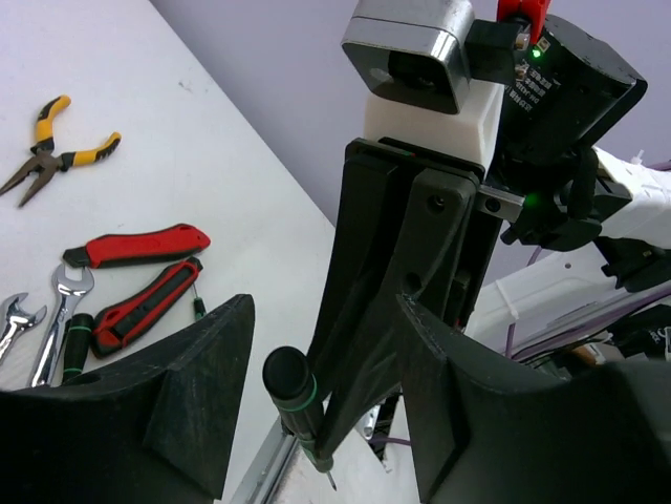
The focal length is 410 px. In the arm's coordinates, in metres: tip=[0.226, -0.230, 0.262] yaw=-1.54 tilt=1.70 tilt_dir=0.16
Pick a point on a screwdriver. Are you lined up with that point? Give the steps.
Screwdriver: pixel (289, 382)
Spot straight below the gripper: (45, 496)
Offset right in the image: about -0.002 m
Offset up in the image: about -0.029 m, after correcting for the viewing angle (in raw pixels, the point is above the landing spot)
Image right, in the arm's axes = (cos(yaw), sin(yaw)) = (cos(-1.54), sin(-1.54)) = (0.031, -1.000)
Image up, in the arm's axes = (-sin(yaw), cos(yaw)) = (1.000, 0.031)
Move = offset right * image right + offset up * image up = -0.002 * (0.031, -1.000) + (-0.029) * (1.000, 0.031) = (-0.029, 0.001) m
New position = tip + move = (0.226, -0.230) + (-0.029, 0.001) = (0.197, -0.229) m
Distance to move = sqrt((-0.029)^2 + 0.001^2) = 0.029 m
Lined up (within 0.02 m)? 0.029 >= 0.02, so no
